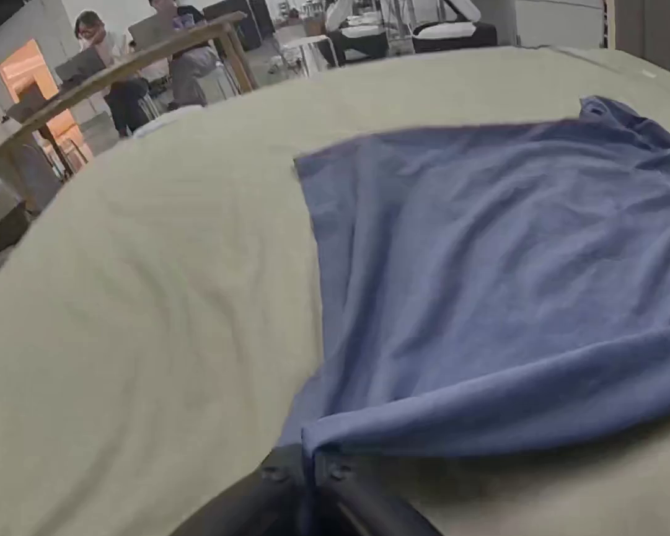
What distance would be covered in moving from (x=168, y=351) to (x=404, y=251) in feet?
0.748

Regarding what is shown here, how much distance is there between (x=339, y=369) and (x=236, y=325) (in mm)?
108

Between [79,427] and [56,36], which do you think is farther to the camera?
[56,36]

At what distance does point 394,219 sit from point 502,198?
11.7 cm

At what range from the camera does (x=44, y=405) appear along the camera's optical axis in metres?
0.257

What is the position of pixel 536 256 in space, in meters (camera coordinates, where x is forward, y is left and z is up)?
(0.276, -0.174, 0.013)

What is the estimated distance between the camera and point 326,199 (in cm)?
39.5

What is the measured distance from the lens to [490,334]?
0.759 feet

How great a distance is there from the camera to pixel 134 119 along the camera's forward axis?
6.955 ft

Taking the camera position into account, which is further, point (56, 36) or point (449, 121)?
point (56, 36)

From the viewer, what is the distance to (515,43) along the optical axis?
2579 millimetres

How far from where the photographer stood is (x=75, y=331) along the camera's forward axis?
33.1cm

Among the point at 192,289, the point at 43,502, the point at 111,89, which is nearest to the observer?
the point at 43,502

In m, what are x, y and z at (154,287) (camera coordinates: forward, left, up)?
(0.354, 0.198, -0.019)

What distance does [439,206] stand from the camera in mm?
348

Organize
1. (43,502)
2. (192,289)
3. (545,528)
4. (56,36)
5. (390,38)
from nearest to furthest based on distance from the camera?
(545,528) → (43,502) → (192,289) → (390,38) → (56,36)

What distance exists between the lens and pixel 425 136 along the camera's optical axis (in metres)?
0.442

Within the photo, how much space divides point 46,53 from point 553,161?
7677 millimetres

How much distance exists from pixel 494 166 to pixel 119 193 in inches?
26.65

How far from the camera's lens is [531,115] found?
0.498 metres

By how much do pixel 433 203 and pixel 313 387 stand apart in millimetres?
224

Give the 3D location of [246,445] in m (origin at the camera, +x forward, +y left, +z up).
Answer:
(0.207, 0.057, -0.117)

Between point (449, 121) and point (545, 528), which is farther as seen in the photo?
point (449, 121)
